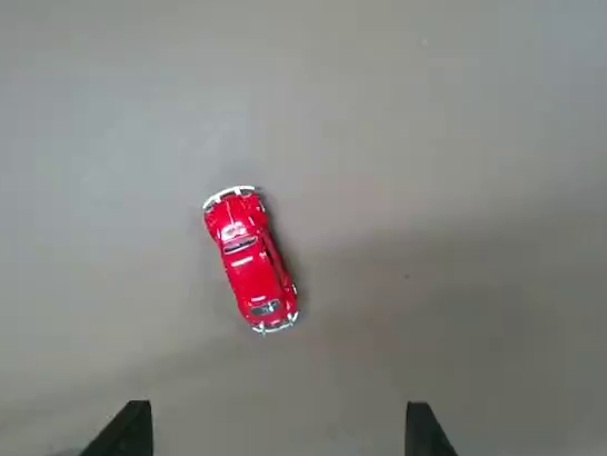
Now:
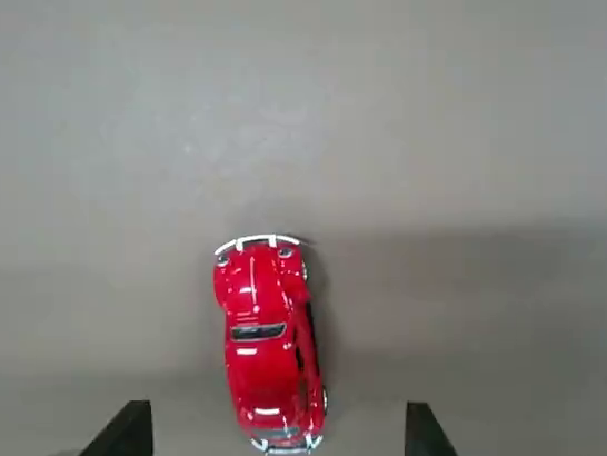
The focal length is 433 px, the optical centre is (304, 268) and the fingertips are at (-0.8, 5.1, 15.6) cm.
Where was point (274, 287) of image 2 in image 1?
[244, 217]
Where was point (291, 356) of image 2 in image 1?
[264, 256]
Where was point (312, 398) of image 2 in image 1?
[285, 285]
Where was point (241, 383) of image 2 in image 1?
[237, 281]
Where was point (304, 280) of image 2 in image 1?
[262, 212]
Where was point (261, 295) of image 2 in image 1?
[238, 223]
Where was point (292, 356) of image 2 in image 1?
[266, 257]
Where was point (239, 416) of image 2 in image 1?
[240, 305]
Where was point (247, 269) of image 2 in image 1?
[225, 210]
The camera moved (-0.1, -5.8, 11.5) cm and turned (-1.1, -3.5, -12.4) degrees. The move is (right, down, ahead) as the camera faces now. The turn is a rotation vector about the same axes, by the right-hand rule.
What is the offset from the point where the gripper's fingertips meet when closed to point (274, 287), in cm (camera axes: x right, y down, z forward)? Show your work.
Match in image 1: (244, 217)
Lens distortion: small
Corrected for the turn = (244, 217) rotated by (1.1, 3.5, 12.4) degrees = (284, 200)
Parallax in y = 200 − 287 = -87 px
Pixels from centre = 200 − 268 = -68 px
Depth = (focal length × move down − pixels from centre × move ahead) / parallax = (433 × (-5.8) − (-68) × 11.5) / (-87) = (-2511.4 − (-782)) / (-87) = -1729.4 / (-87) = 19.9 cm
Right of the camera = (x − centre x) × depth / focal length = (274 − 304) × 19.9 / 433 = -1.4 cm
Down from the camera = (y − centre y) × depth / focal length = (287 − 268) × 19.9 / 433 = 0.9 cm
From the fingertips = (right, down, depth) − fingertips = (-1.4, 0.9, 19.9) − (-0.8, 5.1, 15.6) = (-0.6, -4.2, 4.3) cm
Between the fingers? no
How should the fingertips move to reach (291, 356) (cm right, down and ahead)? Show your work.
Match in image 1: (264, 256)
Lens distortion: small
Corrected for the turn = (264, 256) rotated by (1.1, 3.5, 12.4) degrees = (295, 242)
Parallax in y = 242 − 356 = -114 px
Pixels from centre = 242 − 268 = -26 px
Depth = (focal length × move down − pixels from centre × move ahead) / parallax = (433 × (-5.8) − (-26) × 11.5) / (-114) = (-2511.4 − (-299)) / (-114) = -2212.4 / (-114) = 19.4 cm
Right of the camera = (x − centre x) × depth / focal length = (291 − 304) × 19.4 / 433 = -0.6 cm
Down from the camera = (y − centre y) × depth / focal length = (356 − 268) × 19.4 / 433 = 3.9 cm
From the fingertips = (right, down, depth) − fingertips = (-0.6, 3.9, 19.4) − (-0.8, 5.1, 15.6) = (0.2, -1.2, 3.8) cm
Between the fingers? no
